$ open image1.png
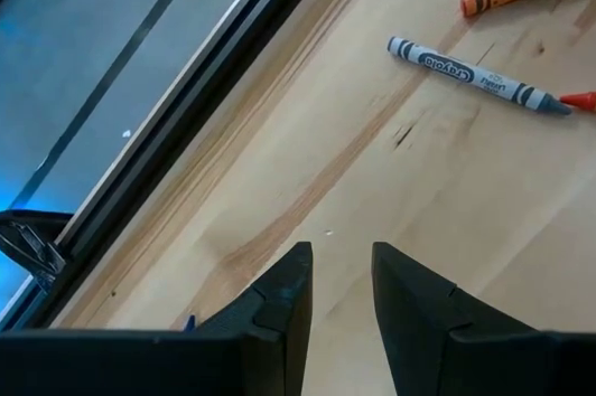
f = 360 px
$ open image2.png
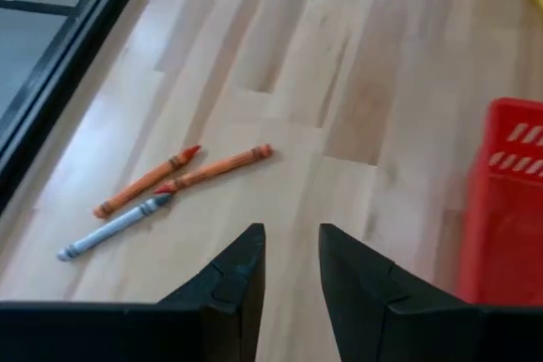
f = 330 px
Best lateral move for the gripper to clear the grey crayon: right.
